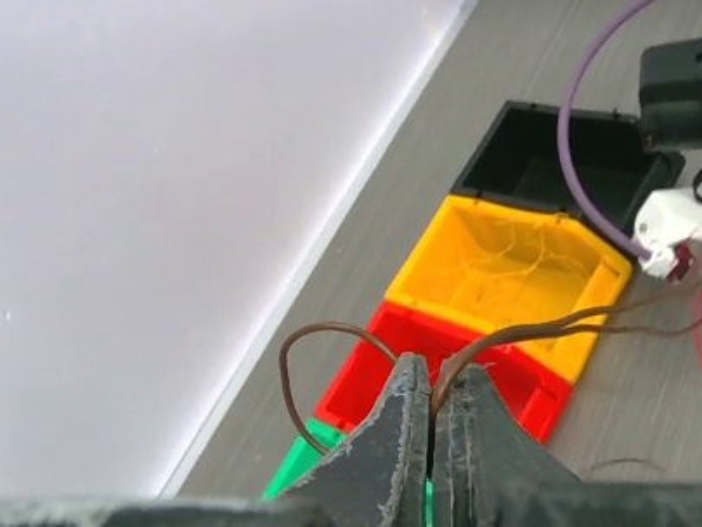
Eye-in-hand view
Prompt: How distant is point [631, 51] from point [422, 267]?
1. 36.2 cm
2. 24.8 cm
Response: 1

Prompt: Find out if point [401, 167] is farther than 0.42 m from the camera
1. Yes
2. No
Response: 1

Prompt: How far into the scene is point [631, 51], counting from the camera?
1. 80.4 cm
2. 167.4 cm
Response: 1

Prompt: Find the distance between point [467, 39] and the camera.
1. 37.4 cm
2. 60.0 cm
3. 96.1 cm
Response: 3

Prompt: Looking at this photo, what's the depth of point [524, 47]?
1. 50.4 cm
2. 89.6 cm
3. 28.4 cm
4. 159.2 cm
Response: 2

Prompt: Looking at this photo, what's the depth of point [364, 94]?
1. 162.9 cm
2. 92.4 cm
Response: 2

